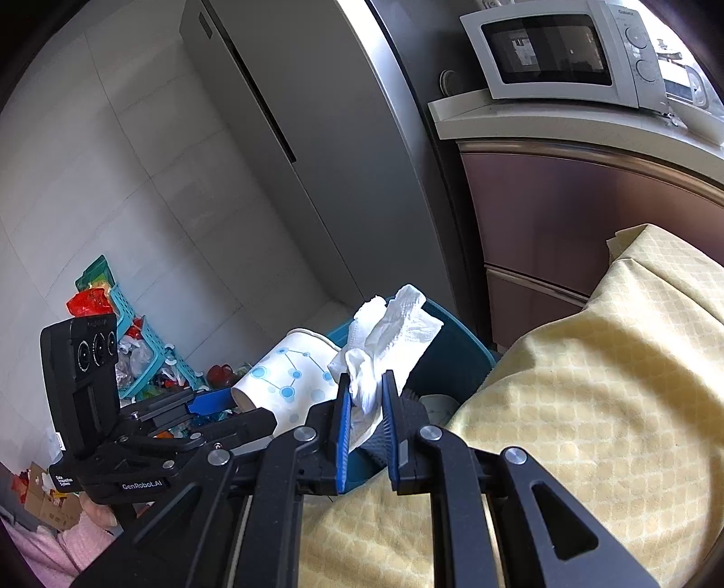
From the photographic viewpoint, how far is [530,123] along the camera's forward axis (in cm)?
31.9

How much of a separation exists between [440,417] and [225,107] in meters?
1.272

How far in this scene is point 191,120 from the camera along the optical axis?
2.700ft

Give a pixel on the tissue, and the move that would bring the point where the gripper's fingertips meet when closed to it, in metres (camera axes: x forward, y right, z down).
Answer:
(394, 330), offset (-0.001, 0.013, -0.028)

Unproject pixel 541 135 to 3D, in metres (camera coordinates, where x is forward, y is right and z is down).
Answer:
(0.318, 0.293, -0.293)

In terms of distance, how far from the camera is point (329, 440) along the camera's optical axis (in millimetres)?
77

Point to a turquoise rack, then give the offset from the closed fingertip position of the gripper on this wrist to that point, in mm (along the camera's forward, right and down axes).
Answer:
[136, 353], offset (704, -916, 124)

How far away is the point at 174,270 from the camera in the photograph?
1046mm

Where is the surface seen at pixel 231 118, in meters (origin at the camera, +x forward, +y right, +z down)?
(0.843, -0.546, -0.806)

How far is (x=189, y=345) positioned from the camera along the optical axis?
1198 millimetres

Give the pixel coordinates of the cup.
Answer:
(290,376)

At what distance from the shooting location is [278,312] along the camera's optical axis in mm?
1439

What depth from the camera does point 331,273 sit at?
4.263ft

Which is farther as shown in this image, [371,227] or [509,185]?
[371,227]

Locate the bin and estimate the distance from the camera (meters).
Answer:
(457, 344), 0.279 meters

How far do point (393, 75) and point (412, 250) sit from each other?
17.21 inches

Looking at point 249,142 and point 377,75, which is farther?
point 249,142

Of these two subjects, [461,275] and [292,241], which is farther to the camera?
[292,241]

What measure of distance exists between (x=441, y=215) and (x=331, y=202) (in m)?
0.386

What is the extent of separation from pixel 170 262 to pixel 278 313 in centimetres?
63.2

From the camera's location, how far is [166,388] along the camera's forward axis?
96.1 cm

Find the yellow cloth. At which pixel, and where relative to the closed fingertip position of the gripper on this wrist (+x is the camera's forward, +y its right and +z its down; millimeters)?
(588, 385), offset (-6, 134, 7)
